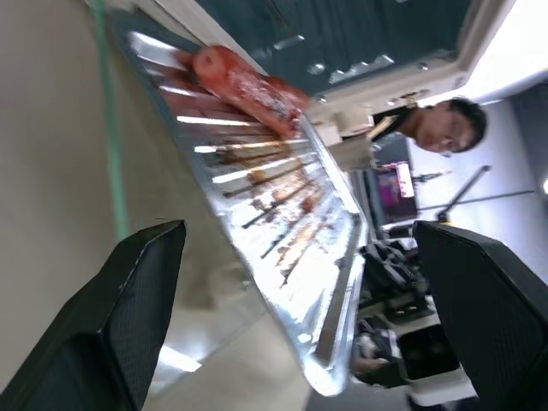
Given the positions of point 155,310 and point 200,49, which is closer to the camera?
point 155,310

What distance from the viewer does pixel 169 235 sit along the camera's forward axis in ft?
0.292

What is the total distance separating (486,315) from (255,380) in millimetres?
176

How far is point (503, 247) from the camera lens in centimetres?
7.4

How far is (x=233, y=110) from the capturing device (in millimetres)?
218

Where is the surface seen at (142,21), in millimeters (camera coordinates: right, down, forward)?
(-61, -86, 155)

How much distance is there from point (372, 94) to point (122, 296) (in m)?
0.332

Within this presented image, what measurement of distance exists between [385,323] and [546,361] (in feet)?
0.742

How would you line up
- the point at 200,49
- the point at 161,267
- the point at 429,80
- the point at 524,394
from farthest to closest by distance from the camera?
the point at 429,80, the point at 200,49, the point at 161,267, the point at 524,394

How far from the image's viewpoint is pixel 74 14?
0.131 metres

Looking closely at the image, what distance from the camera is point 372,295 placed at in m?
0.280

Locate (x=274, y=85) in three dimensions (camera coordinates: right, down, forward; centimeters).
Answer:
(0.0, -8.6, 23.8)

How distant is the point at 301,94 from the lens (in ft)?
0.936

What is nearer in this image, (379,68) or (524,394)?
(524,394)

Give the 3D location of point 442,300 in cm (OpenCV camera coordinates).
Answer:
(4.3, 2.4, 8.5)

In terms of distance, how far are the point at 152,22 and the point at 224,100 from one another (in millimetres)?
58

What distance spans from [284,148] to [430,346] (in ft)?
0.628

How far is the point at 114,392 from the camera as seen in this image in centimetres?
6.4

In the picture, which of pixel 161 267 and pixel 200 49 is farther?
pixel 200 49

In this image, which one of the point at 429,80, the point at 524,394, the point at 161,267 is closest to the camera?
the point at 524,394

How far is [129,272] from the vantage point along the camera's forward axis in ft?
0.217

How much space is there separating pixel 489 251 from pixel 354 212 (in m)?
0.349

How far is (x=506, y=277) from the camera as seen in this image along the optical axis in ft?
0.211
